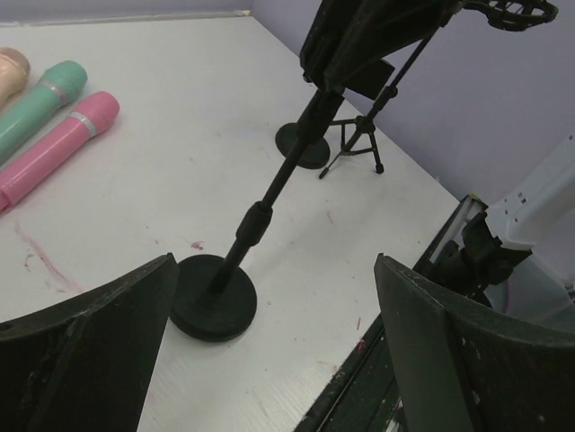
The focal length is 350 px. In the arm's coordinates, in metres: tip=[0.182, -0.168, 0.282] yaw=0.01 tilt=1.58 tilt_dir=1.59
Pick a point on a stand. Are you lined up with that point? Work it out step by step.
Stand: at (214, 306)
Going straight down, the gripper lands at: (176, 406)
Offset right in the picture ≈ 0.018 m
Offset up in the picture ≈ 0.099 m
Picture right, in the arm's axes = (cos(yaw), sin(yaw)) = (cos(0.01), sin(0.01)) = (1.000, 0.010)
Picture up, in the arm's axes = (-sin(yaw), cos(yaw)) = (-0.010, 1.000)
Move = offset right × picture right + offset up × picture up = 0.018 × (1.000, 0.010) + 0.099 × (-0.010, 1.000) = (0.017, 0.099) m
Target = tip + move = (0.182, -0.168) + (0.017, 0.099) = (0.199, -0.069) m
Distance to move = √(0.017² + 0.099²) = 0.100 m
Lined up (within 0.02 m)? 0.100 ≥ 0.02, so no
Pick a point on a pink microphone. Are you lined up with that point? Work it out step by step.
Pink microphone: at (94, 112)
Going straight down, the gripper lands at: (176, 406)
Offset right in the picture ≈ -0.182 m
Offset up in the picture ≈ 0.324 m
Picture right, in the arm's axes = (cos(yaw), sin(yaw)) = (cos(0.01), sin(0.01)) = (1.000, 0.010)
Picture up, in the arm's axes = (-sin(yaw), cos(yaw)) = (-0.010, 1.000)
Move = offset right × picture right + offset up × picture up = -0.182 × (1.000, 0.010) + 0.324 × (-0.010, 1.000) = (-0.185, 0.322) m
Target = tip + move = (0.182, -0.168) + (-0.185, 0.322) = (-0.003, 0.154) m
Distance to move = √((-0.185)² + 0.322²) = 0.371 m
Lined up (within 0.02 m)? 0.371 ≥ 0.02, so no
